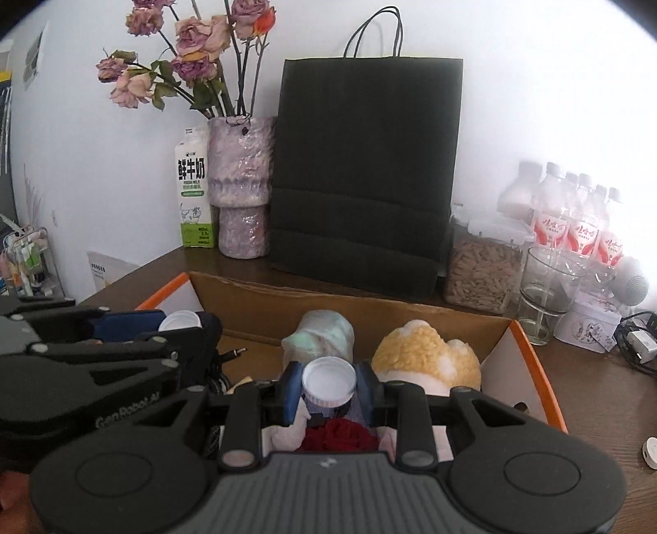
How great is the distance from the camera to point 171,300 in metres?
0.27

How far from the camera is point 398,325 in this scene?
0.871 feet

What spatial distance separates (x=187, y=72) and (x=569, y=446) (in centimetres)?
48.7

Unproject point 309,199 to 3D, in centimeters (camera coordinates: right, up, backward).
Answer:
(-2.8, 13.5, -41.5)

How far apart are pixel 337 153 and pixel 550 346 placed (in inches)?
15.12

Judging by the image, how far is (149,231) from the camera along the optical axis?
739 millimetres

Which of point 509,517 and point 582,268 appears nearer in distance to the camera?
point 509,517

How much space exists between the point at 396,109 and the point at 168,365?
36.5 cm

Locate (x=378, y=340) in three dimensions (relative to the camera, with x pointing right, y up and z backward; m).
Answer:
(0.045, -0.041, -0.277)

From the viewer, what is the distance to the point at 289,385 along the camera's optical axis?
10.5 cm

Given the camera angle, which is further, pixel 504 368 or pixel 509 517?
pixel 504 368

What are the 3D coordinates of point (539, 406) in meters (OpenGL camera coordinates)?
(0.146, -0.077, -0.166)

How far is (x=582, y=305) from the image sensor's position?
11.89 inches

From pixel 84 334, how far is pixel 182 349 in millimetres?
63

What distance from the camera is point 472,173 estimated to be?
0.41 meters

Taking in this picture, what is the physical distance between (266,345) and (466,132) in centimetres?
41.4

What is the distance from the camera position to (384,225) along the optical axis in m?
0.39

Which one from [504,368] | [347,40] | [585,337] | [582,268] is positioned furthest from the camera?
[347,40]

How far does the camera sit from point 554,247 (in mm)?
347

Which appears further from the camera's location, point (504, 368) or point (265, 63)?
point (265, 63)

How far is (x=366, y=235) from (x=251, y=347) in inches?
8.38

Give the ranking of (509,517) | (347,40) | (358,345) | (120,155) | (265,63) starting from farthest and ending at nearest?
1. (120,155)
2. (265,63)
3. (347,40)
4. (358,345)
5. (509,517)

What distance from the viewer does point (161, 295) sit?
253 mm
